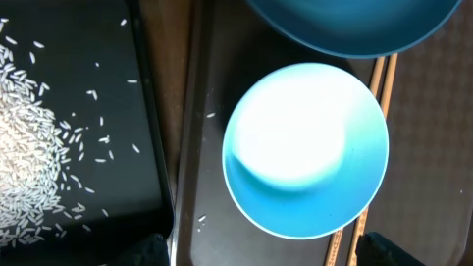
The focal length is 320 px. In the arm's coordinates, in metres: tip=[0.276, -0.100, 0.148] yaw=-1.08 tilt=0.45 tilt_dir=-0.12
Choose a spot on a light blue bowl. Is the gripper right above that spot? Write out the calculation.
Light blue bowl: at (306, 151)
Where the gripper would land: (205, 162)
Offset right in the picture: about 0.082 m
Offset up in the picture: about 0.007 m
Picture right, in the arm's axes = (cos(yaw), sin(yaw)) = (cos(-1.08), sin(-1.08)) = (0.471, -0.882)
Picture up, in the arm's axes = (-sin(yaw), cos(yaw)) = (0.882, 0.471)
Move = offset right * picture right + offset up * picture up = 0.082 * (0.471, -0.882) + 0.007 * (0.882, 0.471) = (0.045, -0.069) m
New position = tip + move = (0.276, -0.100) + (0.045, -0.069) = (0.321, -0.169) m
Distance to move = sqrt(0.045^2 + (-0.069)^2) = 0.082 m
Lined up (within 0.02 m)? 0.082 >= 0.02, so no
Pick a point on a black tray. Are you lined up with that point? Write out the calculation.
Black tray: at (131, 204)
Where the gripper would land: (205, 162)
Offset right in the picture: about -0.054 m
Offset up in the picture: about -0.030 m
Picture right, in the arm's axes = (cos(yaw), sin(yaw)) = (cos(-1.08), sin(-1.08)) = (0.471, -0.882)
Picture up, in the arm's axes = (-sin(yaw), cos(yaw)) = (0.882, 0.471)
Move = offset right * picture right + offset up * picture up = -0.054 * (0.471, -0.882) + (-0.030) * (0.882, 0.471) = (-0.052, 0.033) m
New position = tip + move = (0.276, -0.100) + (-0.052, 0.033) = (0.224, -0.067) m
Distance to move = sqrt((-0.052)^2 + 0.033^2) = 0.062 m
Lined up (within 0.02 m)? 0.062 >= 0.02, so no
